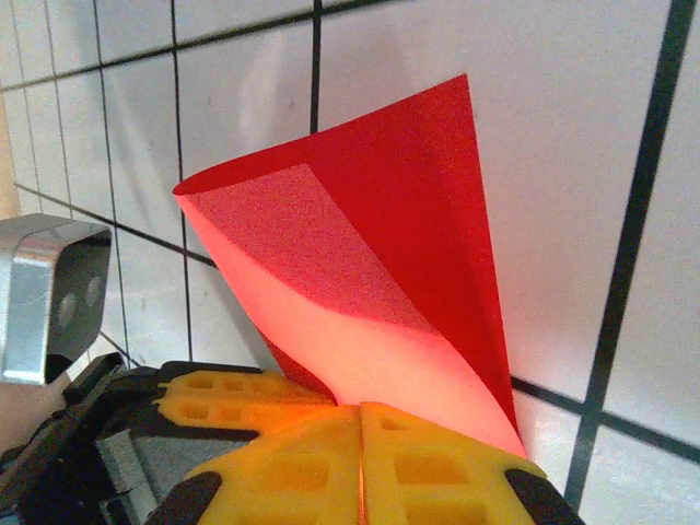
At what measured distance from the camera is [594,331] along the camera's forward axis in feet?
0.324

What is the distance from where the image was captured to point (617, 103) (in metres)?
0.088

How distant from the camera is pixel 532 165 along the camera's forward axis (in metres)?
0.102

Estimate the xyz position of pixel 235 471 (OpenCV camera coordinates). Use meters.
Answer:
(-0.017, 0.030, 0.064)

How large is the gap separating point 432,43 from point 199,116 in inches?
4.94

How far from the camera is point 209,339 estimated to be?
22.9 centimetres

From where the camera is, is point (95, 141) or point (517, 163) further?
point (95, 141)

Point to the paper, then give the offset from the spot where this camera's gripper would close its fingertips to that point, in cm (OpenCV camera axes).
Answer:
(394,251), offset (1.1, -3.9, 3.3)

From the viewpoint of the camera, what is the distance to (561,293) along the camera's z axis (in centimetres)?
10.2

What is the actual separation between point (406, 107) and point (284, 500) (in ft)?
0.336

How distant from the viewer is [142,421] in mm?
133

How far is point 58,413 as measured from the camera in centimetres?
15.3

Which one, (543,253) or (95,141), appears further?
(95,141)

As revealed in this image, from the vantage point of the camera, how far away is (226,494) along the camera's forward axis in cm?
5.9

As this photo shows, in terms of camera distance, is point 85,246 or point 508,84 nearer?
point 508,84

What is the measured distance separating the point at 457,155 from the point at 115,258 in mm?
275

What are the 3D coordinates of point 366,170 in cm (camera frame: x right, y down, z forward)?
(0.5, -2.8, 12.5)
